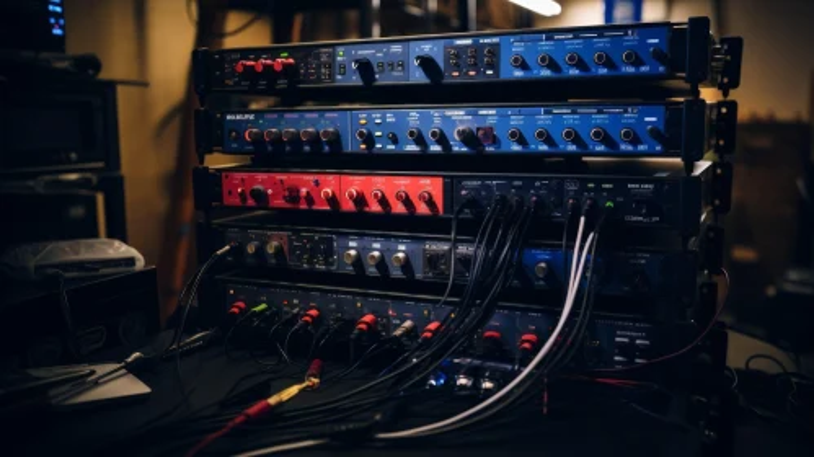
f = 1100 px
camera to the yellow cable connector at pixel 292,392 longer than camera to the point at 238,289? Nope
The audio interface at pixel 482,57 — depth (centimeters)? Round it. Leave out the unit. 99
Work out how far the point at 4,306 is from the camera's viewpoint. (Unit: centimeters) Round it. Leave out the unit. 100
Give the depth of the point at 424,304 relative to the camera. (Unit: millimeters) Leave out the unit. 1022
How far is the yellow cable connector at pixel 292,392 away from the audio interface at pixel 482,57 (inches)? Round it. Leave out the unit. 13
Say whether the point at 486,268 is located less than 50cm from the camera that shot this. Nope
